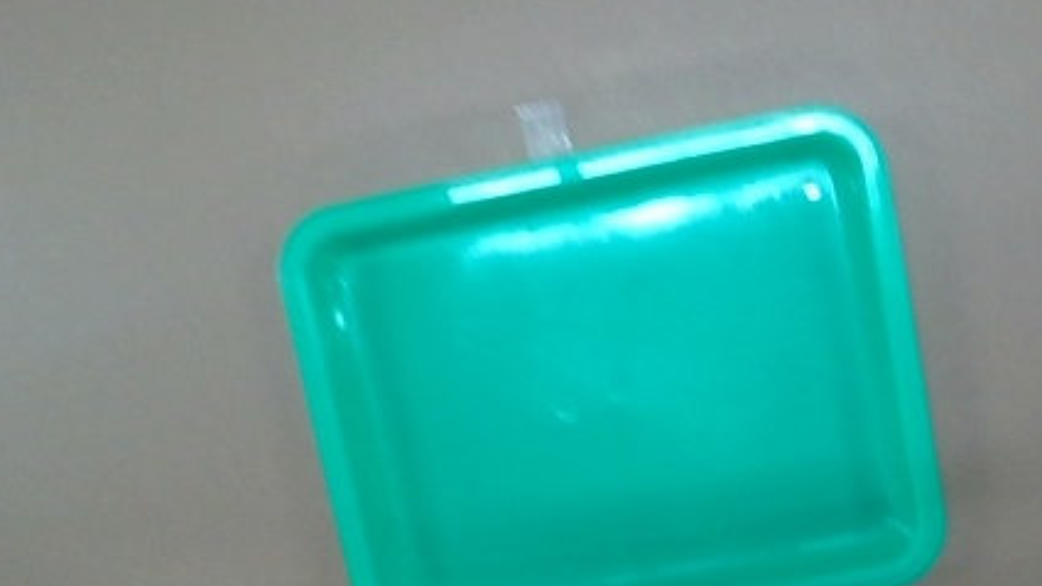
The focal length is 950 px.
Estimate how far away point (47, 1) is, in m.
0.52
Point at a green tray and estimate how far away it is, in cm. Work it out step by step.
Location: (616, 381)
Edges: (321, 452), (916, 335)
Size in pixels = sqrt((916 - 321)**2 + (452 - 335)**2) = 606 px
Actual size ~ 32.7 cm
Depth = focal length * actual size / size in pixels = 950 * 32.7 / 606 = 51.3 cm
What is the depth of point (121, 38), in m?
0.52
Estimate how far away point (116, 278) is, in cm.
54.6
